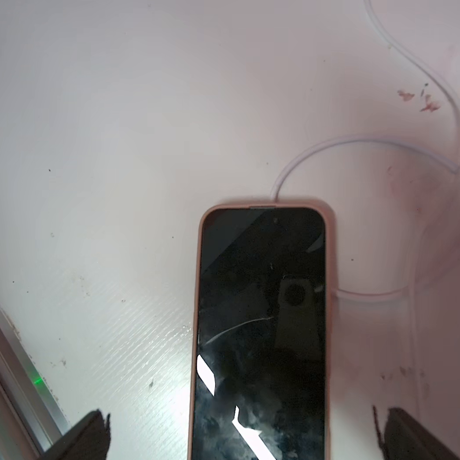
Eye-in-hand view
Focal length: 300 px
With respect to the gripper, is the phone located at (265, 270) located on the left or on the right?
Right.
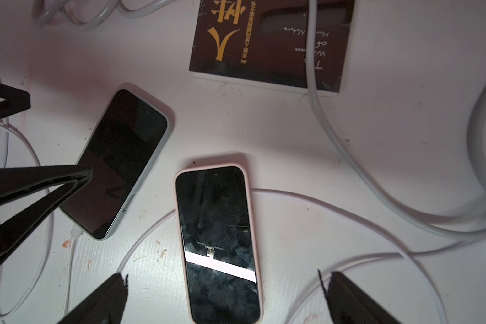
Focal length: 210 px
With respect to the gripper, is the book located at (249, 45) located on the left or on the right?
Right.
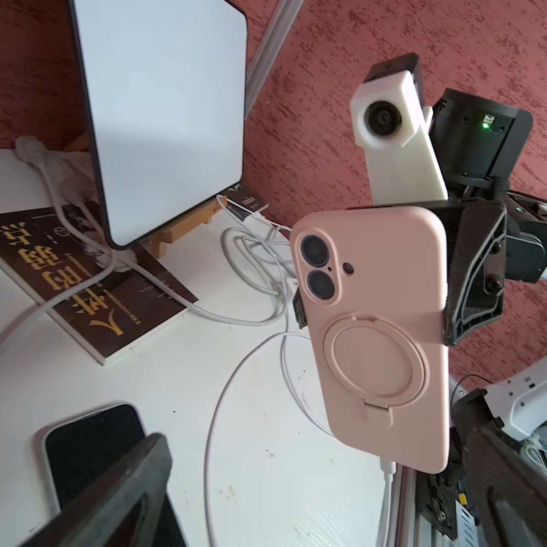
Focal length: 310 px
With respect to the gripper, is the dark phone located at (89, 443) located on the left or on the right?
Left.
